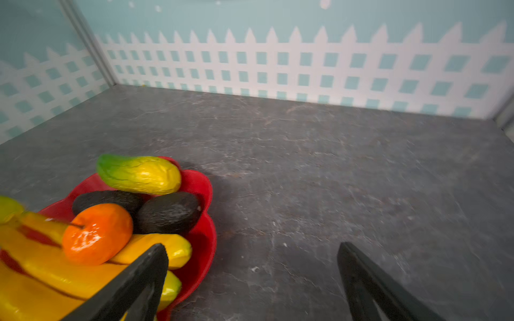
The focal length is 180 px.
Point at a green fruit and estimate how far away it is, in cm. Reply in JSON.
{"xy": [145, 174], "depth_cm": 24.2}
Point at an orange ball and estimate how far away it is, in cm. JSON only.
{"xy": [91, 244], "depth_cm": 18.7}
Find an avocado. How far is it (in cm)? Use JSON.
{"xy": [170, 213], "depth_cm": 22.4}
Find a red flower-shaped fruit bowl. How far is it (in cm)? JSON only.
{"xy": [191, 273], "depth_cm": 18.9}
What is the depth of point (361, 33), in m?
0.396
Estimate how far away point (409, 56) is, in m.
0.392
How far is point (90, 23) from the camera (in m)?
0.637
